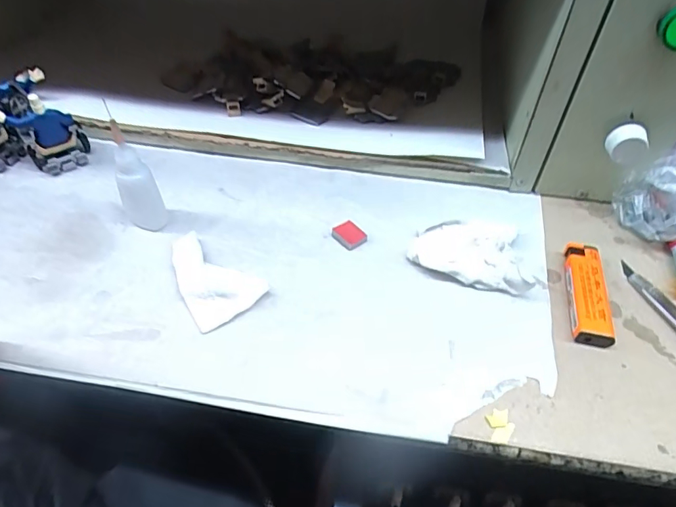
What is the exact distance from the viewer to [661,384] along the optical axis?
0.932 ft

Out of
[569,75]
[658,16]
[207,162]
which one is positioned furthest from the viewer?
[207,162]

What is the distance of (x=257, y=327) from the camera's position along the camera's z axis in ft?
1.00

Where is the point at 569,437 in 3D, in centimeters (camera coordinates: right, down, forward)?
(12.8, 10.2, 26.2)

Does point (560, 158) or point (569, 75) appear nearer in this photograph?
point (569, 75)

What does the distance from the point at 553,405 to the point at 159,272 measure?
0.27 m

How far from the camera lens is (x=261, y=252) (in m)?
0.35

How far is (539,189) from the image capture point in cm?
39.4

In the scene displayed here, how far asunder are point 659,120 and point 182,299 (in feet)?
1.15

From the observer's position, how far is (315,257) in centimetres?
35.1

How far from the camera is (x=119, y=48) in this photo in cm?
52.4

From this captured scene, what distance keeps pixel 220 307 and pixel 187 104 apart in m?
0.26

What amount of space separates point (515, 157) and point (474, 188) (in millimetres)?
41

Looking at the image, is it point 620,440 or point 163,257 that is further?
point 163,257

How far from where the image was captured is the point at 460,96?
50.5 centimetres

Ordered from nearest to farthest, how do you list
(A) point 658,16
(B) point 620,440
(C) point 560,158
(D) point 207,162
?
(B) point 620,440
(A) point 658,16
(C) point 560,158
(D) point 207,162

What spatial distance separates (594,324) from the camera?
11.73 inches

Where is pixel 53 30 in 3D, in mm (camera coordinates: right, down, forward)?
(-342, -268, 568)

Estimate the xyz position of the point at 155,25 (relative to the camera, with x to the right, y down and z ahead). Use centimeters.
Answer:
(-25.8, -32.3, 66.8)

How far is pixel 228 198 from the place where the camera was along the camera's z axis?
38.9 cm

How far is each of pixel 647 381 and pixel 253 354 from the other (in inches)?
9.44

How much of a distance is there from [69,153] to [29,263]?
119mm

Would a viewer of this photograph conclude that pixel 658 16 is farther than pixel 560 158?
No
